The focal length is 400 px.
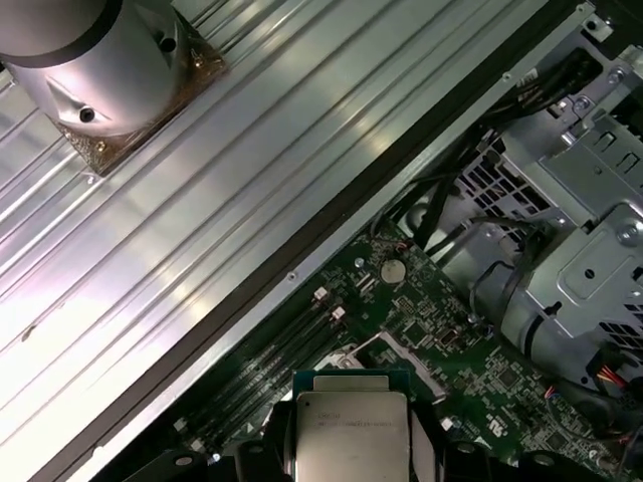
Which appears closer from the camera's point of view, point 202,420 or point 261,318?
point 261,318

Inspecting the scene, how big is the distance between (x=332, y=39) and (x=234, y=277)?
246 mm

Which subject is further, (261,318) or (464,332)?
(464,332)

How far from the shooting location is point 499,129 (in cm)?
26.1

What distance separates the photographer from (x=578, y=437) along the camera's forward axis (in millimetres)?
302

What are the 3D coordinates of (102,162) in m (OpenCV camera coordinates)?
(-0.200, -0.078, 0.365)

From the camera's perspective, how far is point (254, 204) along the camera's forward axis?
1.214 feet

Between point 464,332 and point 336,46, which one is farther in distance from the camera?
point 336,46

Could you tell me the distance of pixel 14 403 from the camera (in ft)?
1.18

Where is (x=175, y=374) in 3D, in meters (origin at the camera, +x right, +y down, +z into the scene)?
(-0.064, 0.056, 0.176)

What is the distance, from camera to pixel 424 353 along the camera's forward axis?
0.32m

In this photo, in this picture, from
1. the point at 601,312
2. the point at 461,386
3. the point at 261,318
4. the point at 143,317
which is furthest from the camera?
the point at 143,317

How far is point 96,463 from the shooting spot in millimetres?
174

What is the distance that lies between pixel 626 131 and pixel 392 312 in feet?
0.65

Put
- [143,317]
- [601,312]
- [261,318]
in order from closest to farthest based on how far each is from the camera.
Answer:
1. [261,318]
2. [601,312]
3. [143,317]

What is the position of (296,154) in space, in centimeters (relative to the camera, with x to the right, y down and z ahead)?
(-2.2, -8.7, 37.3)

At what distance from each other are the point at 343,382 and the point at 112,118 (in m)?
0.32

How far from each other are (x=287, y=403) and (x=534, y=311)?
261 millimetres

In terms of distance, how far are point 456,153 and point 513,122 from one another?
6.2 centimetres

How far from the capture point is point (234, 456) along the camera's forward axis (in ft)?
0.36

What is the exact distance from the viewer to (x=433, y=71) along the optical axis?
0.38 metres

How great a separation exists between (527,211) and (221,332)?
22.6 cm

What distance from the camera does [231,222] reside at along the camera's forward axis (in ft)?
1.21
